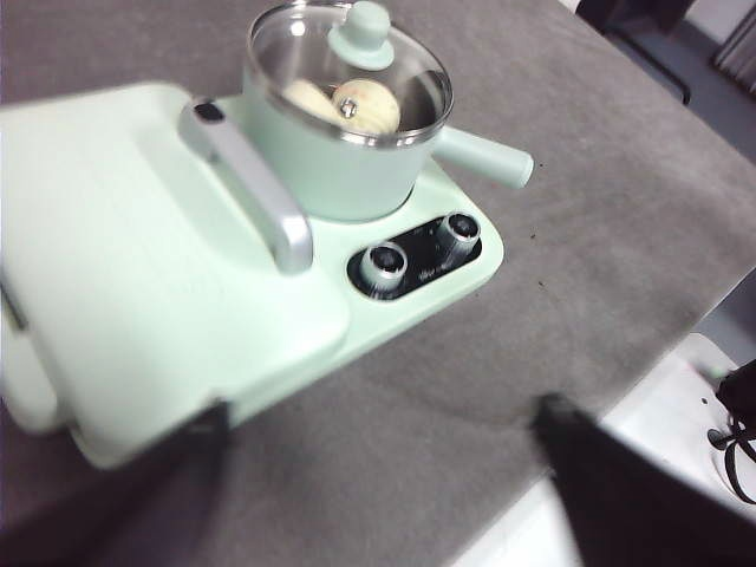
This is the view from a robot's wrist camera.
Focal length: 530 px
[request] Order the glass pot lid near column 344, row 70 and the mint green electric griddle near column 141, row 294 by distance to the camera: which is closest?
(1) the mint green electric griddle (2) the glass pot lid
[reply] 1
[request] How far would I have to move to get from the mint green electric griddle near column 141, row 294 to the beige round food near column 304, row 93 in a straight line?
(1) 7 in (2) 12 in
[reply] 1
